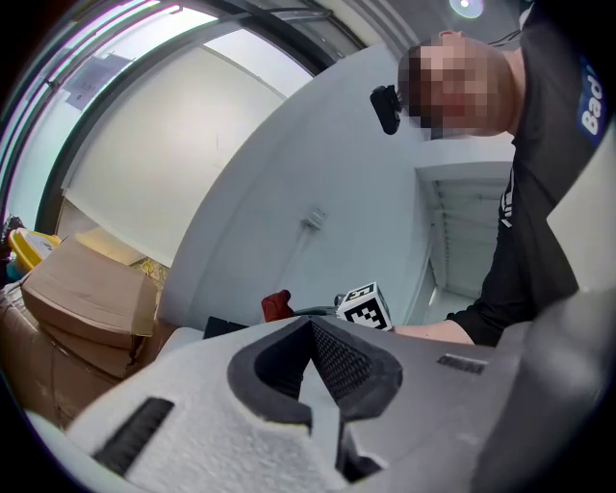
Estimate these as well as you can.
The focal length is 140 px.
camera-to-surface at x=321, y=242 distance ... 629 mm
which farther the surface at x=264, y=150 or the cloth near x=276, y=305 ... The surface at x=264, y=150
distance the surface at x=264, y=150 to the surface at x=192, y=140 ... 529 mm
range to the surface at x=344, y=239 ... 708 mm
